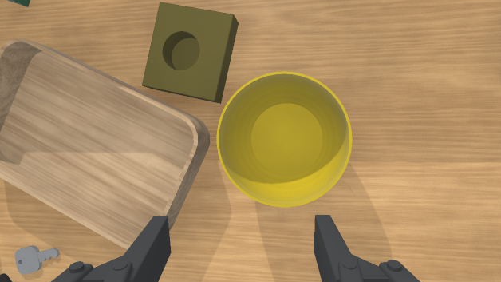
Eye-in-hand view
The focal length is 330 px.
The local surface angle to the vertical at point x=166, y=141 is 90°.
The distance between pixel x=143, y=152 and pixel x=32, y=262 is 0.141 meters.
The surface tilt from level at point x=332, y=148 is 60°.
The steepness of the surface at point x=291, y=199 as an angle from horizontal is 83°.
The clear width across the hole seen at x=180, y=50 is 0.030 meters.
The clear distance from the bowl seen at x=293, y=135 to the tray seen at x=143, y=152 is 0.020 meters.
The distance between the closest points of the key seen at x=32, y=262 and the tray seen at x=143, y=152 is 0.047 meters.
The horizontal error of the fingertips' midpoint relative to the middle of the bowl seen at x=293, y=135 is 0.047 meters.
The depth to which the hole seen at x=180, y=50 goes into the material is 0.017 meters.
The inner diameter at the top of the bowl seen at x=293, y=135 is 0.084 meters.
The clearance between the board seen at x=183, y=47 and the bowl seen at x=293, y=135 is 0.021 meters.
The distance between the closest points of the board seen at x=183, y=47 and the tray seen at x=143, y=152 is 0.005 meters.
